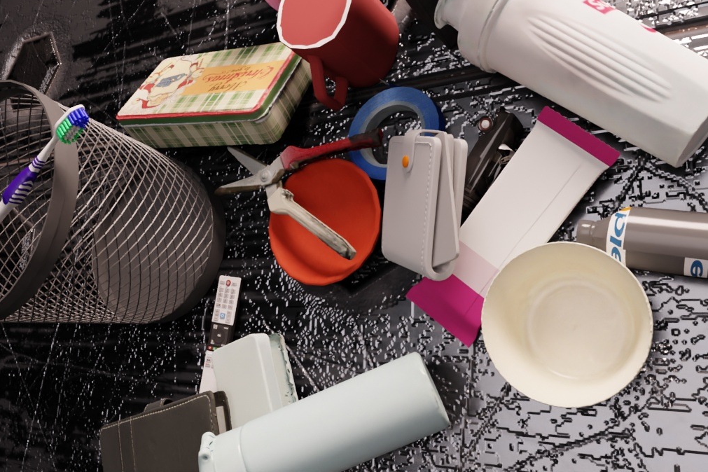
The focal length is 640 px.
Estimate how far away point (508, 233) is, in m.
0.518
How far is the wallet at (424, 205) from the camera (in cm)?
52.4
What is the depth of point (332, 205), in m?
0.598
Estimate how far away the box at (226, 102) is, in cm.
69.2
